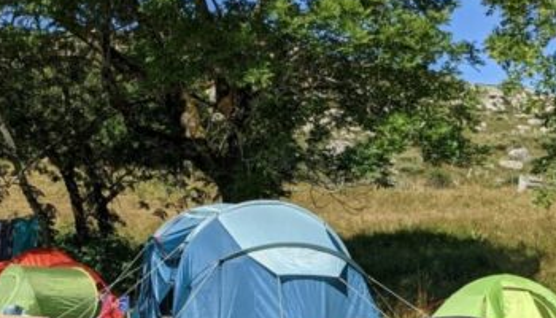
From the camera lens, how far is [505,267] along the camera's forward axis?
2076 cm

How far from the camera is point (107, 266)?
20.5 m

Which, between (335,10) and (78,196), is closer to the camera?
(335,10)

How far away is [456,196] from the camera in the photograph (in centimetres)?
3438

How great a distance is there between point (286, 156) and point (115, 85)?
4.40 meters

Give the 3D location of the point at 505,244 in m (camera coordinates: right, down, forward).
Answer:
(5.88, 2.20, 23.24)

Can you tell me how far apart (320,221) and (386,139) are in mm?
2484

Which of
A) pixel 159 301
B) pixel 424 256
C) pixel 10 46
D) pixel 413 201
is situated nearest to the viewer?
pixel 159 301

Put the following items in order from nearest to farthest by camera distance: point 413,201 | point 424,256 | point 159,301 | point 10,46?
point 159,301
point 10,46
point 424,256
point 413,201

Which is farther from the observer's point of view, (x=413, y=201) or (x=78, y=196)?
(x=413, y=201)

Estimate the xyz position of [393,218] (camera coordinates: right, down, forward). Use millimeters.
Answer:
(3672, 1903, 28682)

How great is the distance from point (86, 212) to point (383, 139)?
9.71m

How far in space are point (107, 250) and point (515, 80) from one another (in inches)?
409

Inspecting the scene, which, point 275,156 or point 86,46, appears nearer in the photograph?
point 275,156

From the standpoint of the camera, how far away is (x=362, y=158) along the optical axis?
662 inches

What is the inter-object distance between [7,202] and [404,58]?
26.3 meters

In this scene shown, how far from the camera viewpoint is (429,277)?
20088 mm

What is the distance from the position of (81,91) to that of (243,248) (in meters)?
9.56

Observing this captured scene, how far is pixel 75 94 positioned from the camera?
70.8 feet

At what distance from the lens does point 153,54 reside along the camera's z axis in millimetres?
16412

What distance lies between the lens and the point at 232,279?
1326cm

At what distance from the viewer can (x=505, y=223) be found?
85.0ft

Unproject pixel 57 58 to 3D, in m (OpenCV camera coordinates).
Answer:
(-4.86, -2.23, 19.77)
